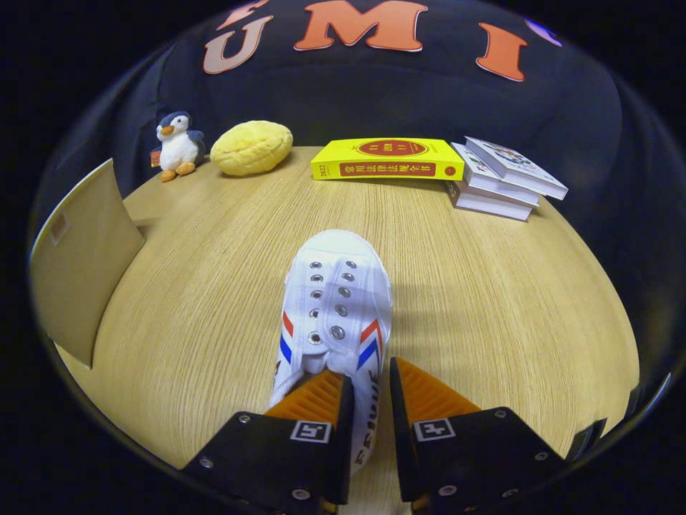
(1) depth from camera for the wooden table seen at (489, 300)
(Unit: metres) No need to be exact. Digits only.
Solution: 0.21
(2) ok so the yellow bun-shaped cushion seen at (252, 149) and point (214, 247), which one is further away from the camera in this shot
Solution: yellow bun-shaped cushion seen at (252, 149)
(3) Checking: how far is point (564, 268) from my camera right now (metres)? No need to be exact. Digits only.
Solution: 0.23
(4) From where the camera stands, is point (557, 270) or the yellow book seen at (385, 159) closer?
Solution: point (557, 270)
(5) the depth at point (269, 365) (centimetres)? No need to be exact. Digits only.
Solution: 17
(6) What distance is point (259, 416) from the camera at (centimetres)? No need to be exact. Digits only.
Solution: 7
